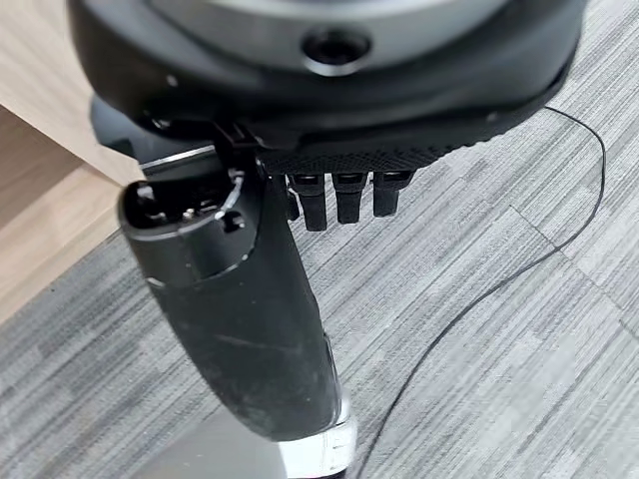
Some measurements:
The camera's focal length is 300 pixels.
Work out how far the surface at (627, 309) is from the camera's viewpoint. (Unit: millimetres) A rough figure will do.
~558 millimeters

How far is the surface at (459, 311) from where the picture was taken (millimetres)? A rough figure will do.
~560 millimeters

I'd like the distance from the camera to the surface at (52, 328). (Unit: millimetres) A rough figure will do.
~545 millimeters

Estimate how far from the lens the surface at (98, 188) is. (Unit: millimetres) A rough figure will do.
~534 millimeters

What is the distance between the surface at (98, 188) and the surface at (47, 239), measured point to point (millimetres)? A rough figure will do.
~120 millimeters

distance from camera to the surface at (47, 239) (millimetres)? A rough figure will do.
~518 millimeters

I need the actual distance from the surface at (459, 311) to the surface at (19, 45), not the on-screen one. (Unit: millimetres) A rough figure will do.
~683 millimeters

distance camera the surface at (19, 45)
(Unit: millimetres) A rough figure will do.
~275 millimeters

